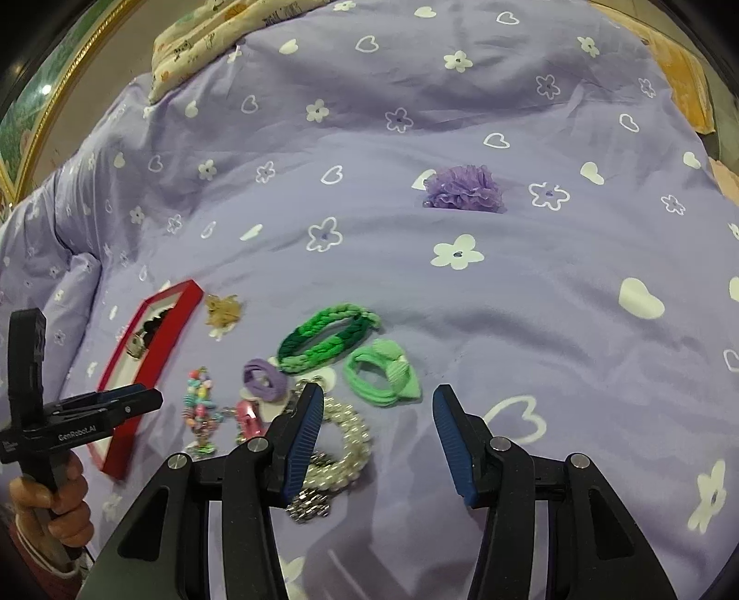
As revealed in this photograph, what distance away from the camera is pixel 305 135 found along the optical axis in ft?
1.312

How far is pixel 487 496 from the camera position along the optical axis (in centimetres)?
6.2

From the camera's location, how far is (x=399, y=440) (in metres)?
0.147

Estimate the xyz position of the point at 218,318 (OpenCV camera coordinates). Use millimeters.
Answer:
(-163, 2, 262)

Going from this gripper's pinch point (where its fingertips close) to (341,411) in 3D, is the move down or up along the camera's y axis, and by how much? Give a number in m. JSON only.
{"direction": "down", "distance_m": 0.020}

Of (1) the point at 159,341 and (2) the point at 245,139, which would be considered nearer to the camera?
(1) the point at 159,341

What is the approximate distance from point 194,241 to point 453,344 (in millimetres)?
485

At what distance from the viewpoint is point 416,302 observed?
20.1 cm

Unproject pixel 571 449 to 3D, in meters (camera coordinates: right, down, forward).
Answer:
(0.097, 0.066, 0.105)

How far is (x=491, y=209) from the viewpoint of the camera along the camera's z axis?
0.758 ft

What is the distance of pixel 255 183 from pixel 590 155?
1.772 feet

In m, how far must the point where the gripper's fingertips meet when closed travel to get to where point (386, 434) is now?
0.039

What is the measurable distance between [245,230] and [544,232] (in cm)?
37.8

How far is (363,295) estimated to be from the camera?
0.226 m

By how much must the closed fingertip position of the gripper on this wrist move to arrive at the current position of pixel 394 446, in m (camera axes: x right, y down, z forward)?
(0.009, 0.035, 0.017)

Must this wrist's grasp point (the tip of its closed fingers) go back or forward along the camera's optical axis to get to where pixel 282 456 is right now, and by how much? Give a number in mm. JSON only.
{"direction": "back", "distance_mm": 57}

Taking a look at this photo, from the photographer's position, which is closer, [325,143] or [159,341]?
[159,341]

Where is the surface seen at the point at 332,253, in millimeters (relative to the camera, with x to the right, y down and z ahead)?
(-43, -63, 274)

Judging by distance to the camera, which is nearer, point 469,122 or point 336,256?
point 336,256

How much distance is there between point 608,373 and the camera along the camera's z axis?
12.6 cm

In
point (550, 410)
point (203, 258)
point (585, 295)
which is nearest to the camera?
point (550, 410)

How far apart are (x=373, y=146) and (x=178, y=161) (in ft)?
1.336

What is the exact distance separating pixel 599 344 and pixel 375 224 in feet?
0.727

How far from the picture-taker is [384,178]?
33.5cm

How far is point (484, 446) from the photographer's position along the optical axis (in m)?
0.076

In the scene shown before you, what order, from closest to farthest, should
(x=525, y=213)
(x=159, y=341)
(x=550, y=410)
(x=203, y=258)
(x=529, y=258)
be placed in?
1. (x=550, y=410)
2. (x=529, y=258)
3. (x=525, y=213)
4. (x=159, y=341)
5. (x=203, y=258)

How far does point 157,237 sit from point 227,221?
0.243 meters
